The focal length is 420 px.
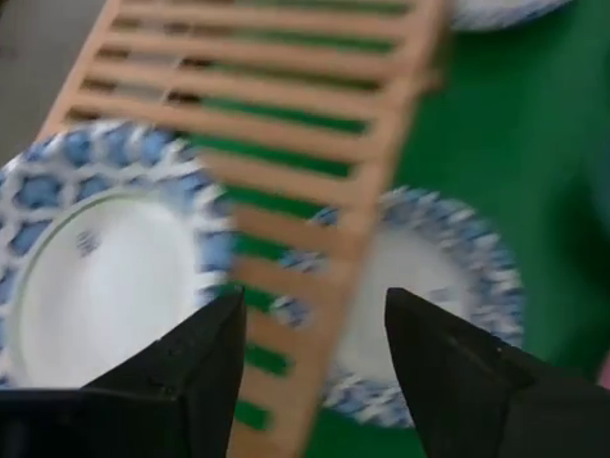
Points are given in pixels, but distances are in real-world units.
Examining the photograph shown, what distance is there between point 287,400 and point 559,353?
24.0 cm

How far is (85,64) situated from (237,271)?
0.694ft

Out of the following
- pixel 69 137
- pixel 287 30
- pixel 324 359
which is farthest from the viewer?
pixel 287 30

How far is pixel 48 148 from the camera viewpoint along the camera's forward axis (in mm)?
225

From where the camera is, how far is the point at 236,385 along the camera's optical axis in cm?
9.3

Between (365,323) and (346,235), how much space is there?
168 mm

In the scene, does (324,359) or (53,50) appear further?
(53,50)

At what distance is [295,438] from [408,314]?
130 mm

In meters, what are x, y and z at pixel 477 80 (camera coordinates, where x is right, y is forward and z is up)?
(0.163, 0.404, 0.141)

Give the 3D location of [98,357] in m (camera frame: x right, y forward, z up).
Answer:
(-0.117, 0.225, -0.072)

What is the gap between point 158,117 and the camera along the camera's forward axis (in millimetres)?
268

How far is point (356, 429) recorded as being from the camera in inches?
13.50

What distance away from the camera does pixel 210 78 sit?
265 mm

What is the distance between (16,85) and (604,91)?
7.140 feet

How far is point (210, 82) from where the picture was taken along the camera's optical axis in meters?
0.264

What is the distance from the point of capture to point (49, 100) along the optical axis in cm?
171.2

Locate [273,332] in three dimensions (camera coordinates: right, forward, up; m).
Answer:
(-0.016, 0.208, -0.052)

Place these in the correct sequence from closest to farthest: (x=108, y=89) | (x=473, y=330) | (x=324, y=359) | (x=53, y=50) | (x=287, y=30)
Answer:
(x=473, y=330), (x=324, y=359), (x=287, y=30), (x=108, y=89), (x=53, y=50)

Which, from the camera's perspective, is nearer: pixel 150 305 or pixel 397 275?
pixel 150 305

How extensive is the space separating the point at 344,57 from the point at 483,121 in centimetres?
20.1

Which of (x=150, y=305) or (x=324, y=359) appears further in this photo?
(x=150, y=305)

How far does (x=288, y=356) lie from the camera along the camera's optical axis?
204 millimetres

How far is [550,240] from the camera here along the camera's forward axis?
13.77 inches
